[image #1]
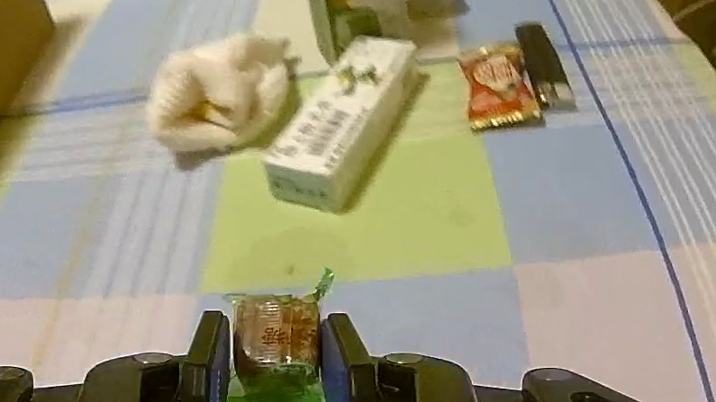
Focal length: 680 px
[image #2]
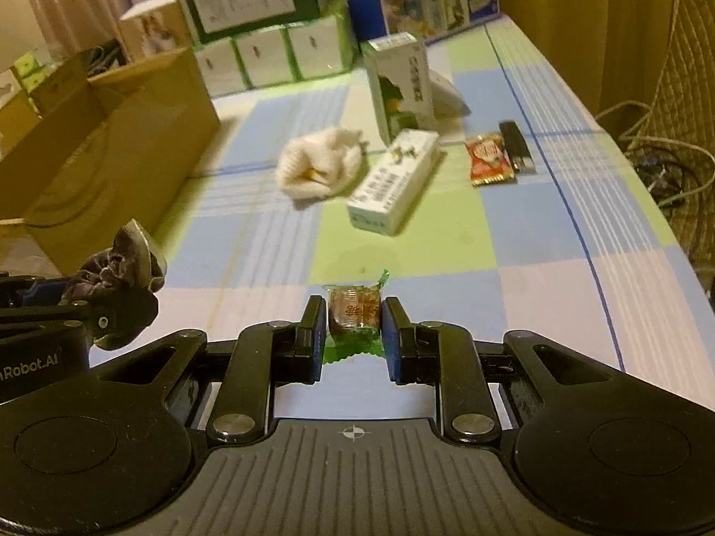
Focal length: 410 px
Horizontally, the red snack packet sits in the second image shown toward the right.
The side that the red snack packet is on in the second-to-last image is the right.
